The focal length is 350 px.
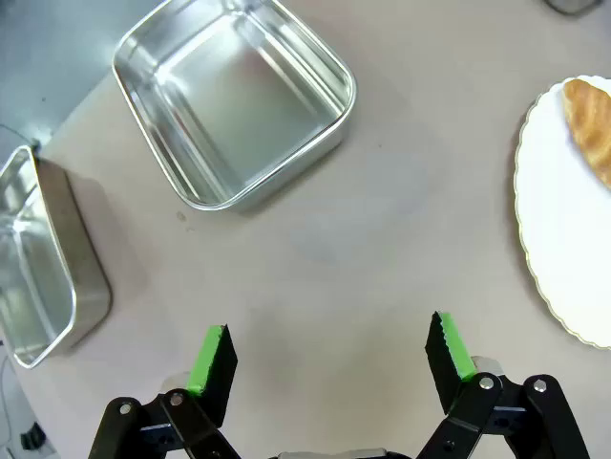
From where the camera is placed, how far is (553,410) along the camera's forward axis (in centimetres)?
7.1

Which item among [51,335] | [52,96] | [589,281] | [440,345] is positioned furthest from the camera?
[52,96]

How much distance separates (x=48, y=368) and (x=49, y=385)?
0.070 feet

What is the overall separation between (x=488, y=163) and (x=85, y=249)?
33.0 centimetres

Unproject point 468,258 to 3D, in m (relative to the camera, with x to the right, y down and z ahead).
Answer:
(0.112, 0.017, 0.220)

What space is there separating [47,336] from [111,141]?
0.674 ft

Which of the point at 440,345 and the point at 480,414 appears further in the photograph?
the point at 440,345

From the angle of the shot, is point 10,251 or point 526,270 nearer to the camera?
point 526,270

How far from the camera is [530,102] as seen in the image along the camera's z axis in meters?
0.218

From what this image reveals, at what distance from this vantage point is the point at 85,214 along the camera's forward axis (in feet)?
0.914

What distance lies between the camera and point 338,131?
204mm

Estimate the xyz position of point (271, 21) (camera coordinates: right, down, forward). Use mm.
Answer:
(-28, -176, 248)

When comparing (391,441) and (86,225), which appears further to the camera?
(86,225)

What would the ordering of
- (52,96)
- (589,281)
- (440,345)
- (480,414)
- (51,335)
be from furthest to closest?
(52,96) > (51,335) > (589,281) > (440,345) > (480,414)

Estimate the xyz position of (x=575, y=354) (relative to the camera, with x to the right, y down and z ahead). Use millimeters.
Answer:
(208, 92, 198)

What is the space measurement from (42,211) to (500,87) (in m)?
0.444

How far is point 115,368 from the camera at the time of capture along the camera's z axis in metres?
0.262

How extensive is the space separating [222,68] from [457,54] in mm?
193

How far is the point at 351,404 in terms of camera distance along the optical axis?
0.742ft

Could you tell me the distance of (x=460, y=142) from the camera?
0.744 ft

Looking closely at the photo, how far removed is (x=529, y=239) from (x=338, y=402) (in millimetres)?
175

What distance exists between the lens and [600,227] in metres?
0.194

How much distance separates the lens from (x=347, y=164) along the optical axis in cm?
24.0
